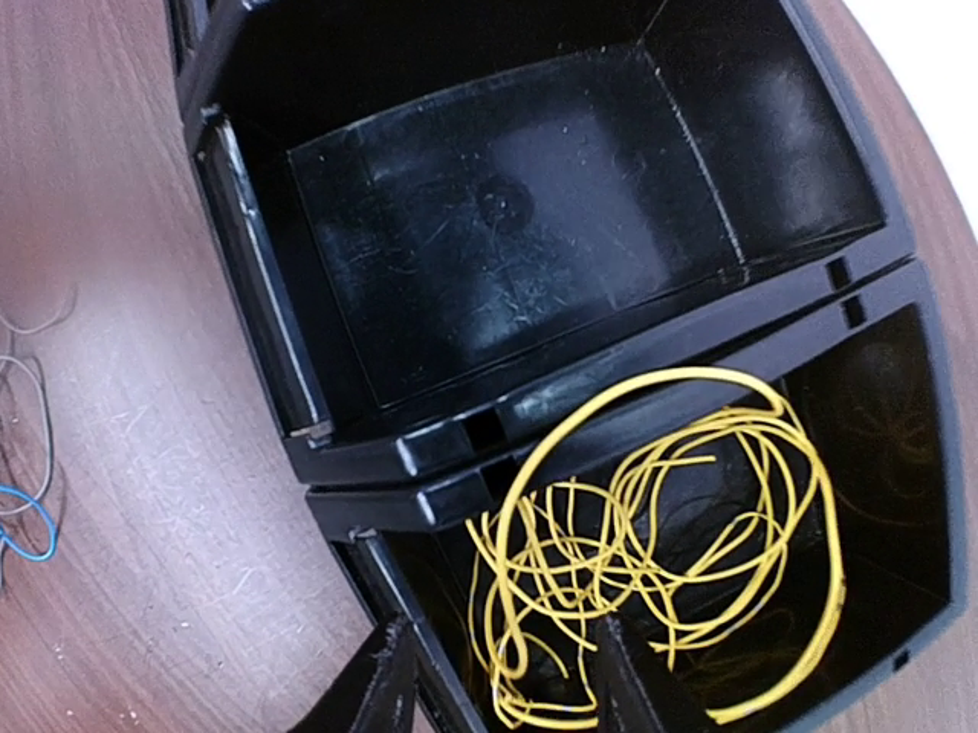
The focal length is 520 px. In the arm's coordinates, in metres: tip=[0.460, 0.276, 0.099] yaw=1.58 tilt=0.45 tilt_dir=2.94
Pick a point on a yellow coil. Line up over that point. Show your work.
Yellow coil: at (582, 579)
Spot straight below the gripper: (484, 543)
Offset right in the image ≈ 0.035 m
Offset up in the image ≈ -0.019 m
Image right, in the arm's axes = (cos(yaw), sin(yaw)) = (cos(1.58), sin(1.58)) = (-0.009, 1.000)
Image up, in the arm's axes = (-sin(yaw), cos(yaw)) = (-1.000, -0.009)
Move = offset right × image right + offset up × image up = 0.035 × (-0.009, 1.000) + (-0.019) × (-1.000, -0.009) = (0.019, 0.035) m
Target = tip + move = (0.460, 0.276) + (0.019, 0.035) = (0.479, 0.311) m
Distance to move = √(0.019² + 0.035²) = 0.040 m
Lined up already (within 0.02 m)? 0.040 ≥ 0.02, so no
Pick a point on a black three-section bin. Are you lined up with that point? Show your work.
Black three-section bin: at (491, 209)
Spot straight below the gripper: (484, 543)
Offset right in the image ≈ 0.005 m
Offset up in the image ≈ 0.108 m
Image right, in the arm's axes = (cos(yaw), sin(yaw)) = (cos(1.58), sin(1.58)) = (-0.009, 1.000)
Image up, in the arm's axes = (-sin(yaw), cos(yaw)) = (-1.000, -0.009)
Move = offset right × image right + offset up × image up = 0.005 × (-0.009, 1.000) + 0.108 × (-1.000, -0.009) = (-0.108, 0.004) m
Target = tip + move = (0.460, 0.276) + (-0.108, 0.004) = (0.352, 0.280) m
Distance to move = √((-0.108)² + 0.004²) = 0.108 m
Lined up (within 0.02 m)? 0.108 ≥ 0.02, so no
